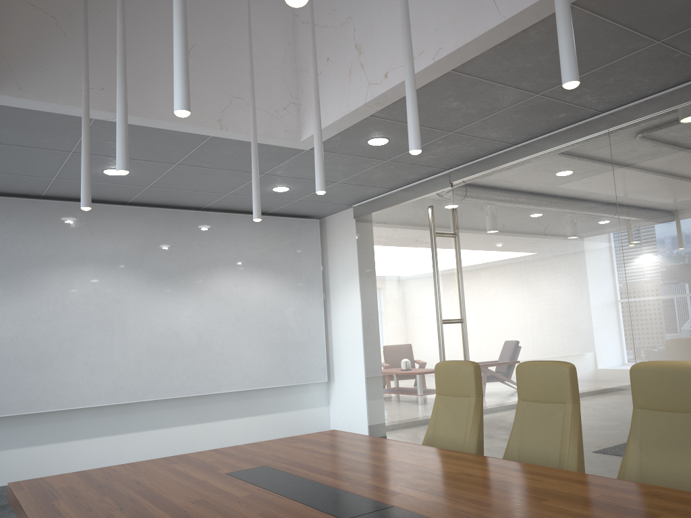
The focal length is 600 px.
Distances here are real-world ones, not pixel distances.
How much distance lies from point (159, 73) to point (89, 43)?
0.56 m

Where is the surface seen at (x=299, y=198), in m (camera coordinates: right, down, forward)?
(-0.61, -0.81, 8.06)

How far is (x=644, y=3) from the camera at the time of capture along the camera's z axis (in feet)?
11.7

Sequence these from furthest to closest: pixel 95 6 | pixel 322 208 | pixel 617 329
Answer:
pixel 322 208 > pixel 617 329 > pixel 95 6

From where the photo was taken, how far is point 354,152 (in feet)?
20.2

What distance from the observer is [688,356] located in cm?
480

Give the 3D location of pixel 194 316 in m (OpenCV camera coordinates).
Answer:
(-2.00, 0.77, 7.95)

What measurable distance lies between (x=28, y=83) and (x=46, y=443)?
4433mm

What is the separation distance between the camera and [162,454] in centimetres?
768

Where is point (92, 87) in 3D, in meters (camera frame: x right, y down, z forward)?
(-1.97, -1.34, 4.66)

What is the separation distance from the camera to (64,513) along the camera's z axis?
9.13ft

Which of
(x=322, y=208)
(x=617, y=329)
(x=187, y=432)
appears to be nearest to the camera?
(x=617, y=329)

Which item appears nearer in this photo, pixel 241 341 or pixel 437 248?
pixel 437 248

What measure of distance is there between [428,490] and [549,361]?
1.41 metres

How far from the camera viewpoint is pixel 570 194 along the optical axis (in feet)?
18.8

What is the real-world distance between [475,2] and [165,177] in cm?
408

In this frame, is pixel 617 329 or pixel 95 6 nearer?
pixel 95 6

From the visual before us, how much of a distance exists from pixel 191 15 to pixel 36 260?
141 inches

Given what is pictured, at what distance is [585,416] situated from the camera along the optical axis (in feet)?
18.2

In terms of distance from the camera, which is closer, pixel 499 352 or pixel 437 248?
pixel 499 352

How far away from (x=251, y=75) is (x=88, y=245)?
11.5 feet

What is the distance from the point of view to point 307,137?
5591 mm

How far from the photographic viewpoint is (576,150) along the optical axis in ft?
18.7
